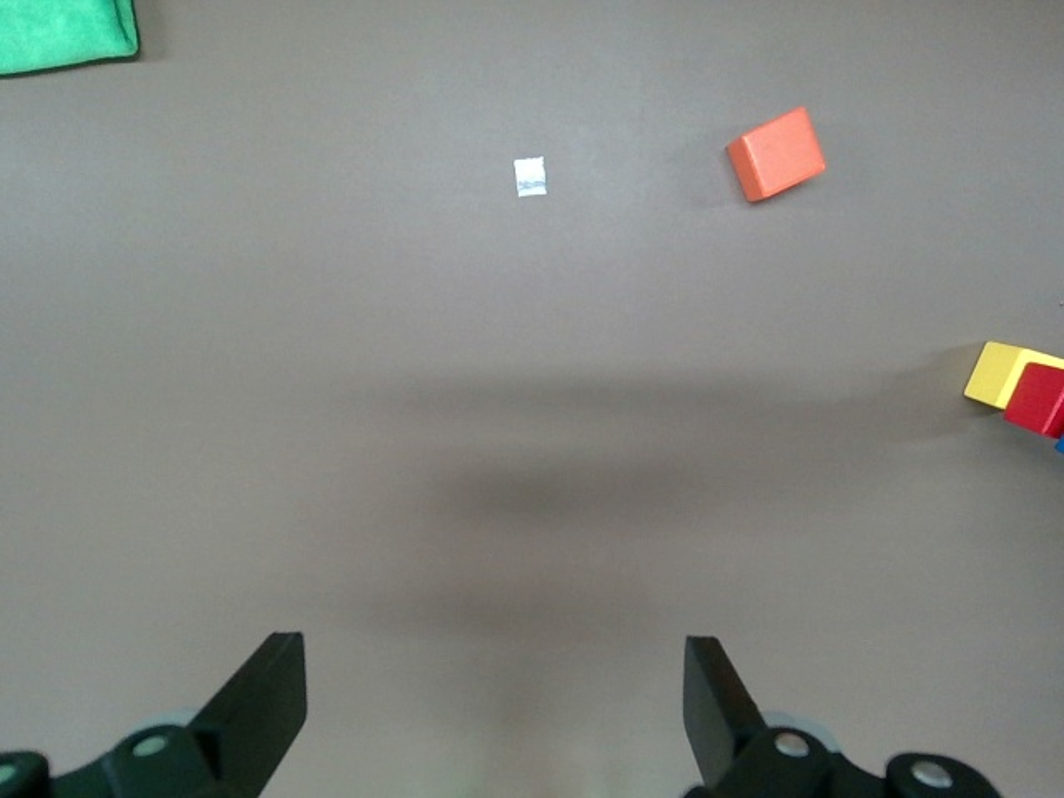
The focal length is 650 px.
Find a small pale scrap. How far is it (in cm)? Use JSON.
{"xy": [529, 173], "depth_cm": 53.4}
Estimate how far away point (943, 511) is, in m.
0.580
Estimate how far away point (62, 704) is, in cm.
68.3
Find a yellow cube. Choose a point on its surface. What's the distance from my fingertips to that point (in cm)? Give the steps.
Where the fingertips would meet: at (496, 649), depth ≈ 16.4 cm
Yellow cube: at (1003, 361), depth ≈ 51.9 cm
Ahead = object depth - fingertip depth = 51.9 - 16.4 = 35.5 cm
Right of the fingertips ≈ 38.9 cm
Down from the fingertips ≈ -9.9 cm
Total distance = sqrt(ahead^2 + right^2 + down^2) = sqrt(35.5^2 + 38.9^2 + (-9.9)^2) = 53.6 cm
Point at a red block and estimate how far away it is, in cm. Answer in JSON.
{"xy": [1036, 406], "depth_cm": 48.0}
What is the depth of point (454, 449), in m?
0.592
